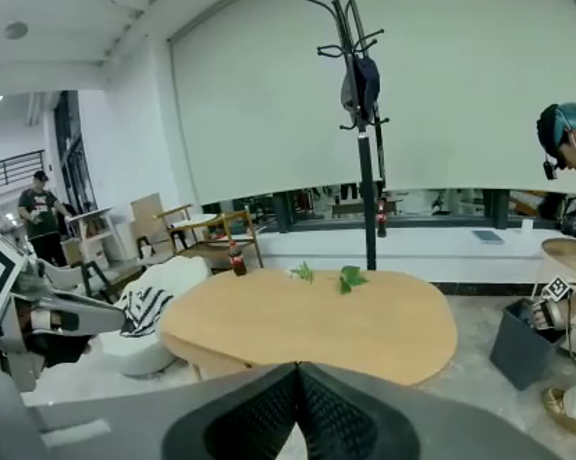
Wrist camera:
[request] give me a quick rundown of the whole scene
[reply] It's an indoor workspace with a rounded light wood table in the middle, holding a dark bottle and some green leaves. Behind it are a black coat rack with a cap on it and a large pale screen or blind above a low window. A person in a dark T-shirt and cap stands off to the left, another is partly visible at the right edge, and there's a white rounded seat with a striped cloth left of the table.
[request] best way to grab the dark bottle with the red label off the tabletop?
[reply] Close the gripper around the middle of its body with moderate force and keep it upright as you lift.
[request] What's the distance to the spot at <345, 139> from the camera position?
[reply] 4.3 feet.
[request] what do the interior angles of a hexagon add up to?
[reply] They add up to 720 degrees.
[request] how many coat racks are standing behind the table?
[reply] There is one coat rack behind the table.
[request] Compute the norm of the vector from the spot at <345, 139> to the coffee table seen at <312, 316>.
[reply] 3.8 feet.
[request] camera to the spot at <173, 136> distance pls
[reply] 5.9 feet.
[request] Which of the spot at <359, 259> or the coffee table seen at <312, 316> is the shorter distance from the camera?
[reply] The coffee table seen at <312, 316>.
